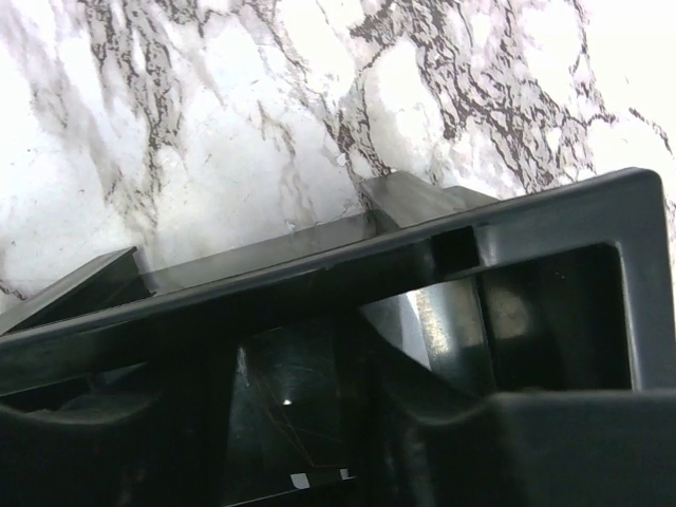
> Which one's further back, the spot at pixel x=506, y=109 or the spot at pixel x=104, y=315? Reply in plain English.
When the spot at pixel x=506, y=109 and the spot at pixel x=104, y=315 are compared by camera distance, the farther is the spot at pixel x=506, y=109.
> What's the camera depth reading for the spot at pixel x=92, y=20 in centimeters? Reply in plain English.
The estimated depth of the spot at pixel x=92, y=20 from the camera is 13.3 centimetres.
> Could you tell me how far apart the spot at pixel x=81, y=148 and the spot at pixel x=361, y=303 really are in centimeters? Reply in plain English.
The segment joining the spot at pixel x=81, y=148 and the spot at pixel x=361, y=303 has a length of 11.6 centimetres.
